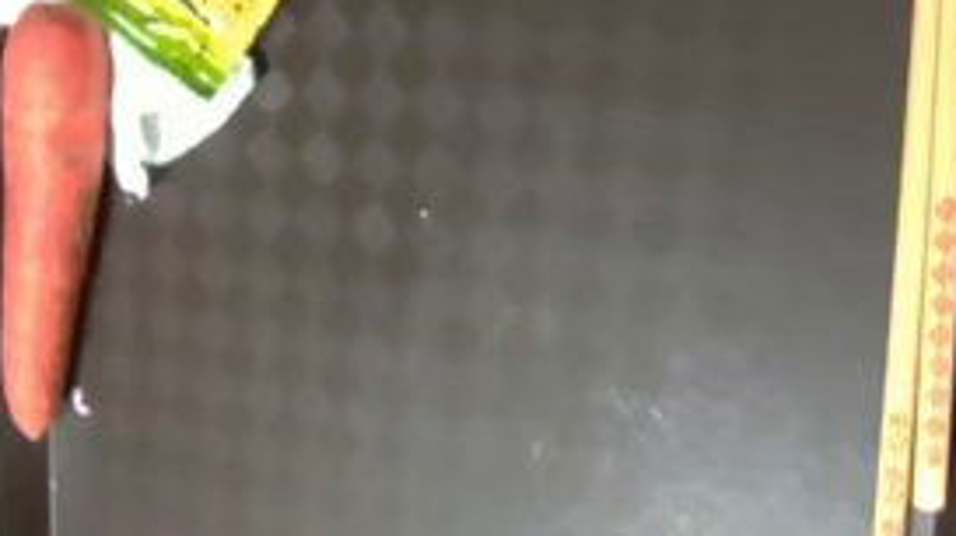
- the carrot at column 54, row 82 aperture needed: 1.0in
